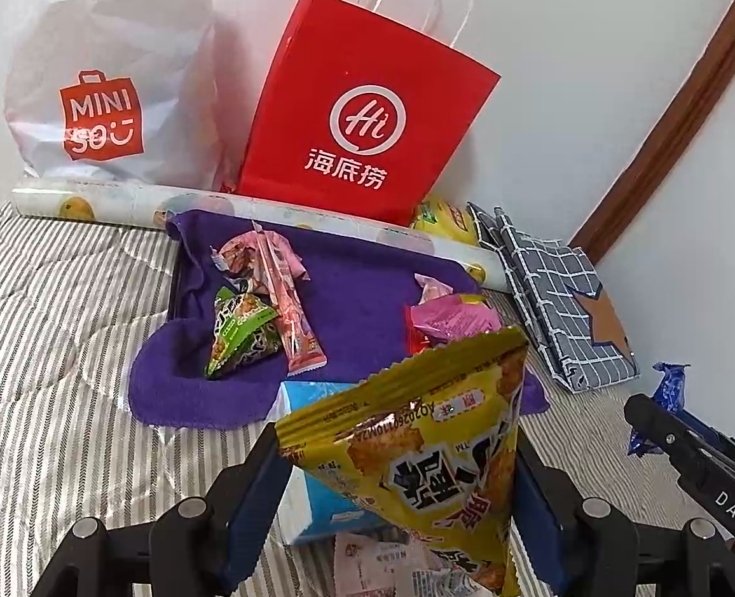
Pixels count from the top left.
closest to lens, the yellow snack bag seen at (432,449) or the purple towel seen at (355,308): the yellow snack bag
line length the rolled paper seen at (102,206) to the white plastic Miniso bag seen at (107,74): 12.9 cm
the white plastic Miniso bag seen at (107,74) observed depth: 24.8 cm
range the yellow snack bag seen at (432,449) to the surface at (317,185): 40.4 cm
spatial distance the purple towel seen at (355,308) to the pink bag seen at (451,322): 10.7 cm
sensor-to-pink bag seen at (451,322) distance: 31.6 cm
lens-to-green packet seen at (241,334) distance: 24.7 cm
